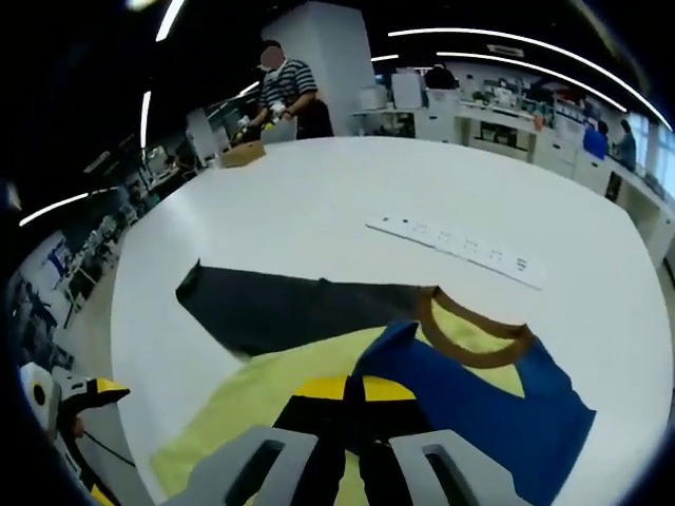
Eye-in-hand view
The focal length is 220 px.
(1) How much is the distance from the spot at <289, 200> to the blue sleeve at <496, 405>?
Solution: Somewhere around 522 millimeters.
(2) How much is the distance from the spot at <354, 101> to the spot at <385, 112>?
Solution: Somewhere around 603 millimeters.
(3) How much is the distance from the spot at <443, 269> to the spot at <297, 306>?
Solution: Somewhere around 189 millimeters.
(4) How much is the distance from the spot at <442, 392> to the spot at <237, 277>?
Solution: Somewhere around 321 millimeters.
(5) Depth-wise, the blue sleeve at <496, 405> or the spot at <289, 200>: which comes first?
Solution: The blue sleeve at <496, 405> is closer to the camera.
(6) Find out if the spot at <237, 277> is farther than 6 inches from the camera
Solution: yes
